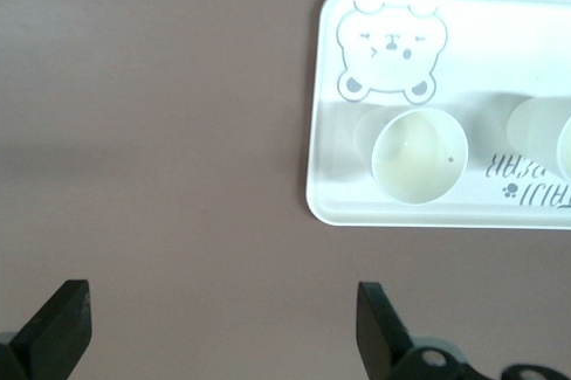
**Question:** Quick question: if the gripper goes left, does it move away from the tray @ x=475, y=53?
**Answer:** yes

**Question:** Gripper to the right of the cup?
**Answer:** no

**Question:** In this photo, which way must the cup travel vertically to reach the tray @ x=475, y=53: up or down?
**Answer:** up

